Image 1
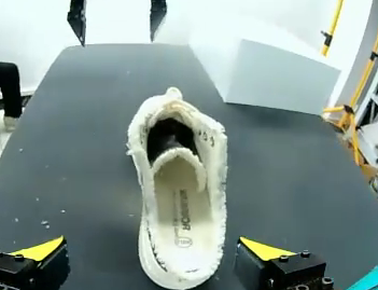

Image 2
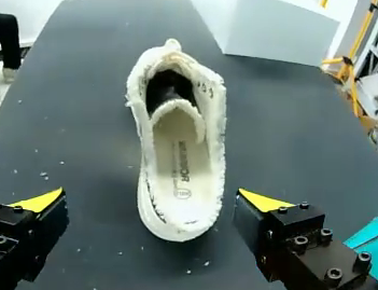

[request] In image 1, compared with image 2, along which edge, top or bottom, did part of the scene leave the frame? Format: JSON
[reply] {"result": "bottom"}
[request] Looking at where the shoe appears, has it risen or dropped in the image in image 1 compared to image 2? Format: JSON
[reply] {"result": "dropped"}
